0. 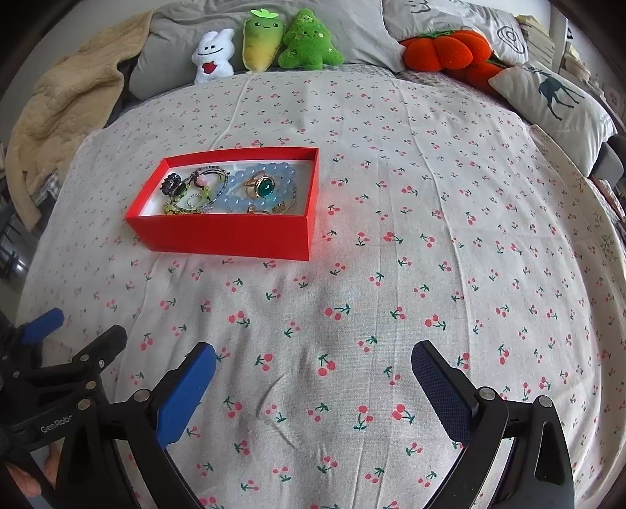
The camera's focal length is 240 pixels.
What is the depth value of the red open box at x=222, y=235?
Approx. 7.4 in

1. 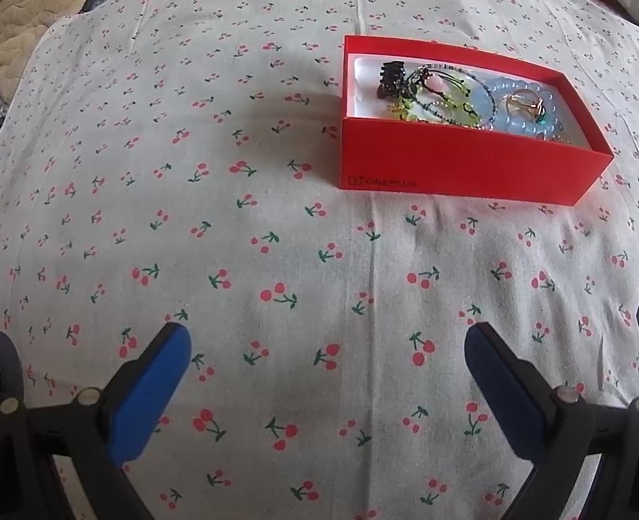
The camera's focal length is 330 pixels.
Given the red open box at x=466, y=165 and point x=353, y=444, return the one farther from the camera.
The red open box at x=466, y=165

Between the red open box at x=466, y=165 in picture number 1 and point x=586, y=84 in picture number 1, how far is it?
Approx. 11.1 in

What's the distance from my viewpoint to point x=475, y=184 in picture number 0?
Approx. 10.0 in

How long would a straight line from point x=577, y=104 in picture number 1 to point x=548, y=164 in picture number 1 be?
Approx. 3.0 in

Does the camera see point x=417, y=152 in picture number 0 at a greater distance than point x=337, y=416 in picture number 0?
Yes

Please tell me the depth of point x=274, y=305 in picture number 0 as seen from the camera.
Approx. 7.5 in

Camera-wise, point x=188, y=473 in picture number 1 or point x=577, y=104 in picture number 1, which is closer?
Point x=188, y=473 in picture number 1

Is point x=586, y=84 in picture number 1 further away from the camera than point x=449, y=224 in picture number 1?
Yes

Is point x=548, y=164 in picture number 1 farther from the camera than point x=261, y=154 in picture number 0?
No

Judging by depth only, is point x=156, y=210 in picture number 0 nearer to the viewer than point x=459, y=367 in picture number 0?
No

